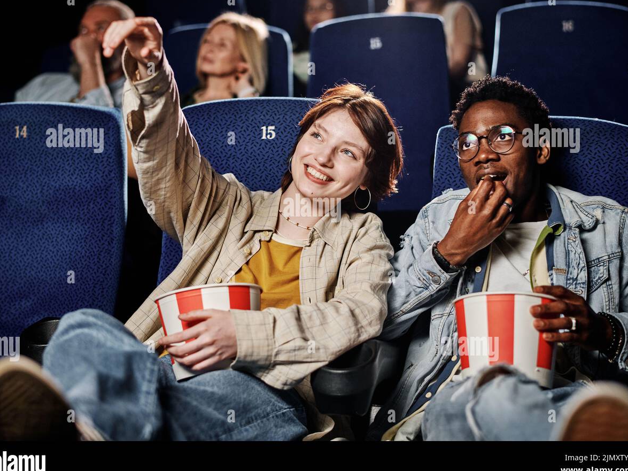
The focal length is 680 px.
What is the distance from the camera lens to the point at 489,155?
4.62ft

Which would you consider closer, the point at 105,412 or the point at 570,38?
the point at 105,412

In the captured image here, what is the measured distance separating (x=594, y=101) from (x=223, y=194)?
1.11 m

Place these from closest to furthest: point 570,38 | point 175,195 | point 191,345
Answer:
point 191,345
point 175,195
point 570,38

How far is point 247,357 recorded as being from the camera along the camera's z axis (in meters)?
1.13

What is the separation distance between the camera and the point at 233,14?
2.39 m

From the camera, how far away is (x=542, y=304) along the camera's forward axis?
3.59 feet

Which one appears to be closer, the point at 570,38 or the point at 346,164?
the point at 346,164

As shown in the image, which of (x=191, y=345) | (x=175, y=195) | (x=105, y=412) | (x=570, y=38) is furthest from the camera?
(x=570, y=38)

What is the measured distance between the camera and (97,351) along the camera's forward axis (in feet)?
3.18

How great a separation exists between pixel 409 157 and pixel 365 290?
66cm

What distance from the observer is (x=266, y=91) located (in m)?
2.30

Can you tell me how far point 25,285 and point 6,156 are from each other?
304mm

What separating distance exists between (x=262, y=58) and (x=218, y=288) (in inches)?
53.6

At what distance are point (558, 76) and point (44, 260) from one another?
4.72 ft

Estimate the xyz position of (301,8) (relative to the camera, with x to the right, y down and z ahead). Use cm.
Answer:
(-6, -98, 293)

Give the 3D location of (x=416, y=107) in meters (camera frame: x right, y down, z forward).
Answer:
(0.28, -0.35, 1.89)

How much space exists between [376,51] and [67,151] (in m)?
0.91

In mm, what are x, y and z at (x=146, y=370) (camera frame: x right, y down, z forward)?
(-248, 199, 1009)

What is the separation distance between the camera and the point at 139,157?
130 cm

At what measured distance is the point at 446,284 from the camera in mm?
1330

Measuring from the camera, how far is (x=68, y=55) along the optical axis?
264 centimetres
